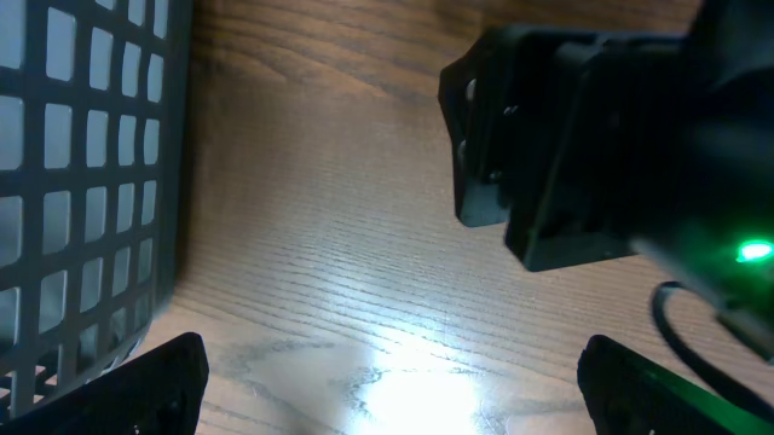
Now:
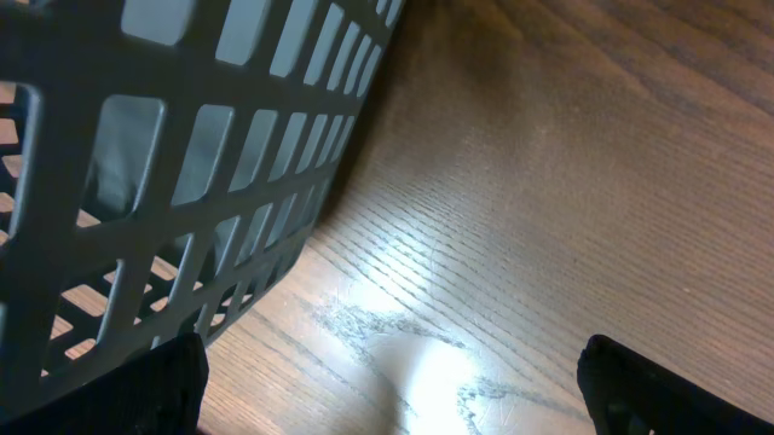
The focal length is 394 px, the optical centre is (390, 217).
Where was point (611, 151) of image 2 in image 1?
[383, 148]
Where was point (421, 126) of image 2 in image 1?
[233, 171]
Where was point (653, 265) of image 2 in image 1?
[447, 226]
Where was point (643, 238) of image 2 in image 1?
[432, 207]
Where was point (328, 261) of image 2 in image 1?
[194, 312]
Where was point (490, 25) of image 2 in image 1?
[259, 77]
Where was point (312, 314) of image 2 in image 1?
hidden
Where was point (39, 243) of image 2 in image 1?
out of view
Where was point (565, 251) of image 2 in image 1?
[380, 237]
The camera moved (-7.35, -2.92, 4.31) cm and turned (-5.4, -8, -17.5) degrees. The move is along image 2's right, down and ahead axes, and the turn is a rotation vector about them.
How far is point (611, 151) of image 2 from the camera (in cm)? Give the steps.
In image 1: (383, 148)
Lens distortion: small
Corrected for the turn = (383, 148) rotated by (5.4, 8, 17.5) degrees = (466, 118)
Parallax in x = 466 − 611 = -145 px
Pixels from centre = 466 − 390 = 76 px
Depth = (focal length × move right − pixels from centre × move ahead) ÷ parallax = (394 × (-7.35) − 76 × 4.31) ÷ (-145) = (-2895.9 − 327.56) ÷ (-145) = -3223.46 ÷ (-145) = 22.2 cm
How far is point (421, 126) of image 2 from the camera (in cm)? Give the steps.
In image 1: (233, 171)
Lens distortion: small
Corrected for the turn = (233, 171) rotated by (5.4, 8, 17.5) degrees = (316, 100)
Parallax in x = 316 − 421 = -105 px
Pixels from centre = 316 − 390 = -74 px
Depth = (focal length × move right − pixels from centre × move ahead) ÷ parallax = (394 × (-7.35) − (-74) × 4.31) ÷ (-105) = (-2895.9 − (-318.94)) ÷ (-105) = -2576.96 ÷ (-105) = 24.5 cm
